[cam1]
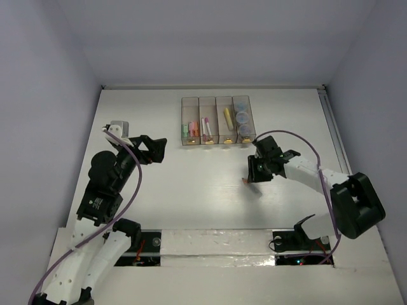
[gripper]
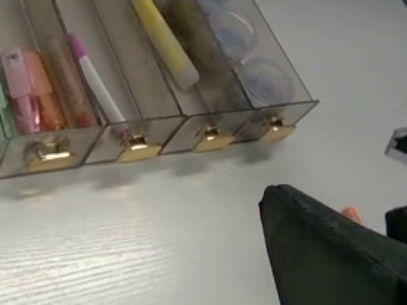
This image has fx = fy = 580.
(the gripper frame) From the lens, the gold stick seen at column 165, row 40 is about 0.597 m away.
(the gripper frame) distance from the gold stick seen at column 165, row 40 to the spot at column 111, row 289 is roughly 0.271 m
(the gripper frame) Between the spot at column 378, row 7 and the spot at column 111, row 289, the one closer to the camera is the spot at column 111, row 289.
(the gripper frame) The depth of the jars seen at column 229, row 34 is 0.599 m.
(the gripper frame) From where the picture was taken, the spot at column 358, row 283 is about 0.097 m away.
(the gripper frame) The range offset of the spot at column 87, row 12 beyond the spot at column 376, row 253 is 0.484 m.
